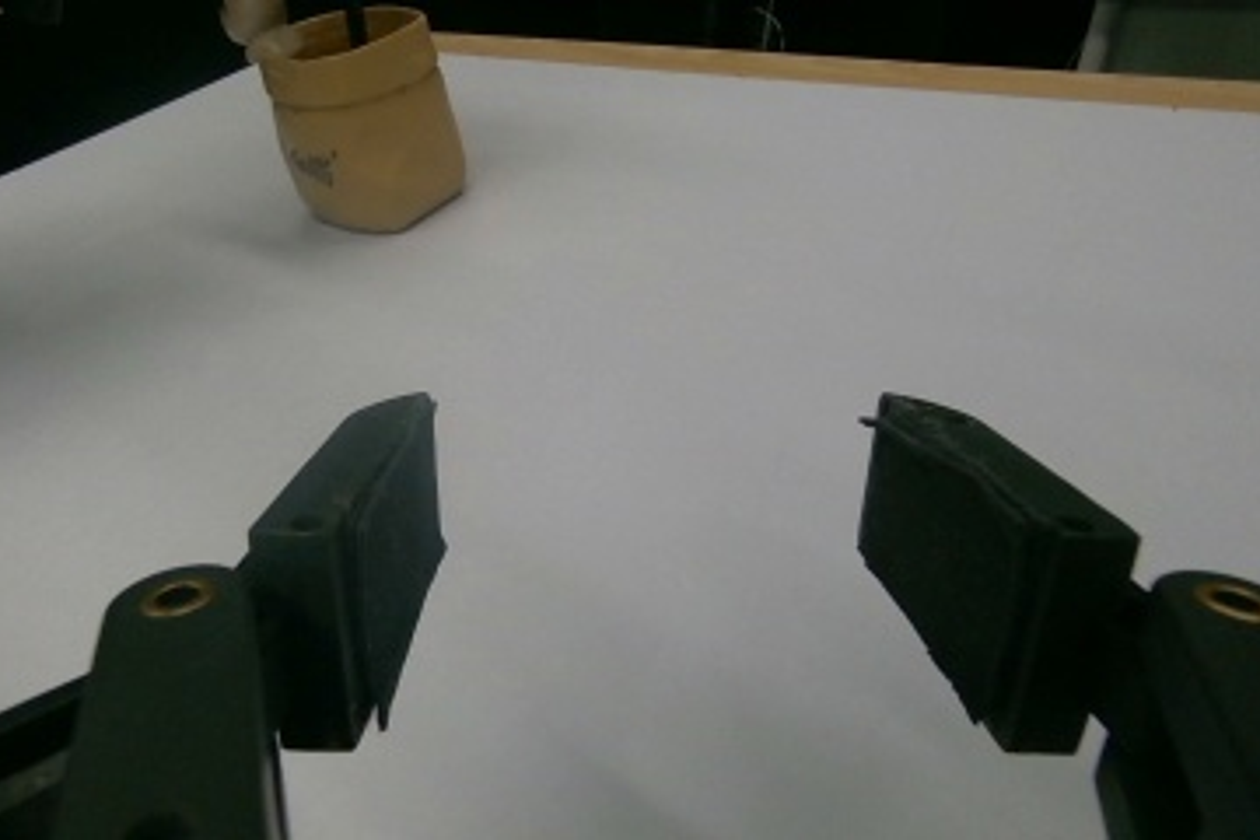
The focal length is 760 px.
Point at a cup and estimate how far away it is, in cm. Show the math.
Position in the image: (365, 117)
Opposite edges: (280, 148), (447, 95)
Size in pixels = √((447 − 280)² + (148 − 95)²) = 175 px
Actual size ≈ 7.7 cm
Depth = focal length × actual size ÷ size in pixels = 760 × 7.7 ÷ 175 = 33.4 cm
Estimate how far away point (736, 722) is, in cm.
15.4
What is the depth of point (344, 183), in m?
0.33
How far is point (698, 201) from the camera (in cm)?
32.2
